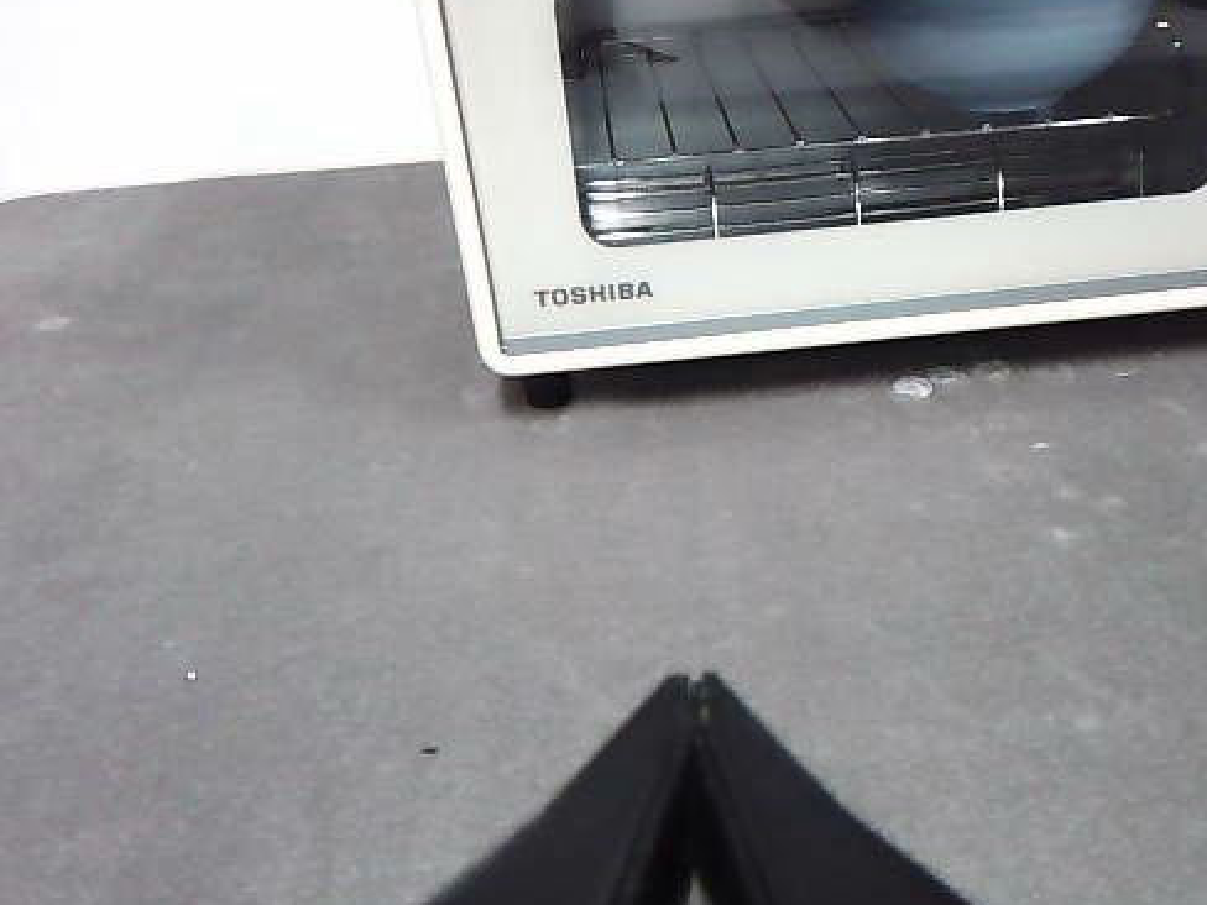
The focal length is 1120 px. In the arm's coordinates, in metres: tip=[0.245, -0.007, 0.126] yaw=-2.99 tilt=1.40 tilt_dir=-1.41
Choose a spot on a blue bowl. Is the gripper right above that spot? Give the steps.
Blue bowl: pixel (1000, 35)
Spot straight below the gripper: below the picture
Offset right in the picture ≈ 0.099 m
Offset up in the picture ≈ 0.290 m
Picture right, in the arm's axes = (cos(yaw), sin(yaw)) = (cos(-2.99), sin(-2.99)) = (-0.989, -0.151)
Picture up, in the arm's axes = (-sin(yaw), cos(yaw)) = (0.151, -0.989)
Move = offset right × picture right + offset up × picture up = 0.099 × (-0.989, -0.151) + 0.290 × (0.151, -0.989) = (-0.054, -0.302) m
New position = tip + move = (0.245, -0.007) + (-0.054, -0.302) = (0.191, -0.309) m
Length of the move = √((-0.054)² + (-0.302)²) = 0.307 m
Lined up (within 0.02 m)? 0.307 ≥ 0.02, so no
